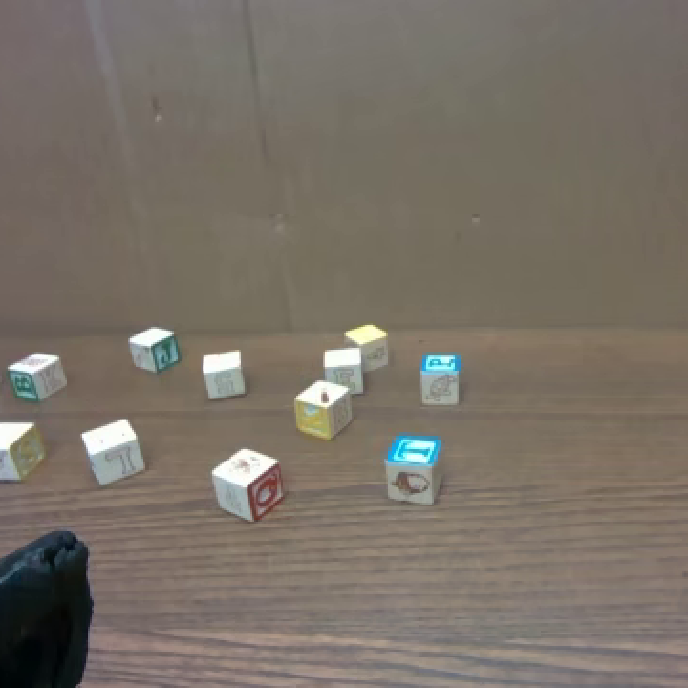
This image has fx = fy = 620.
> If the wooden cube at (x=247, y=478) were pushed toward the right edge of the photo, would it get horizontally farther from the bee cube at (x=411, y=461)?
no
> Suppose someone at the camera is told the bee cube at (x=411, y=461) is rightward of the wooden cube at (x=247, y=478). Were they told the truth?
yes
